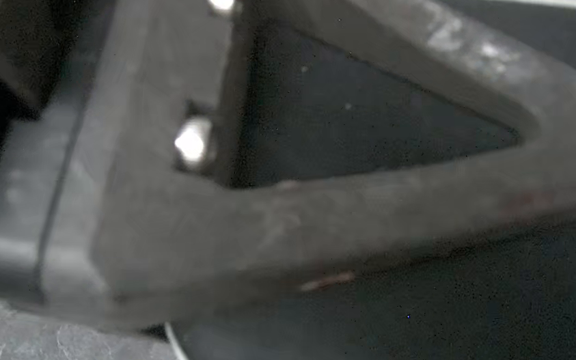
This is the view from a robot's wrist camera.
Input: Could you check if the spot at pixel <507, 66> is closer to the camera than 3.4 cm? (Y/N)
Output: N.
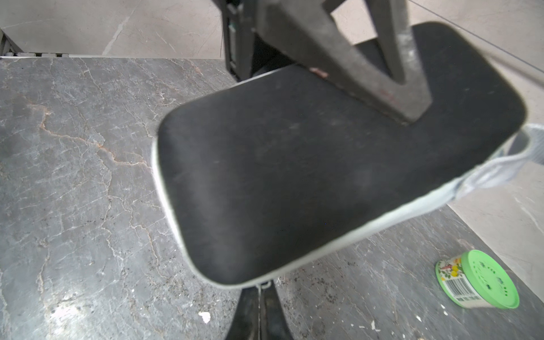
Input: Could you check if the spot at pixel <154, 123> is closer to the camera than 20 cm? (Y/N)
Output: N.
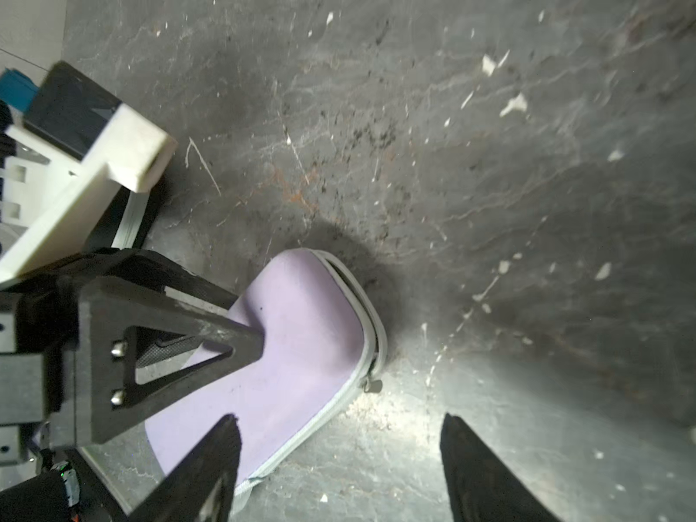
Input: Could you check if the spot at pixel <192, 416> is closer to the camera than 7 cm? (Y/N)
Output: N.
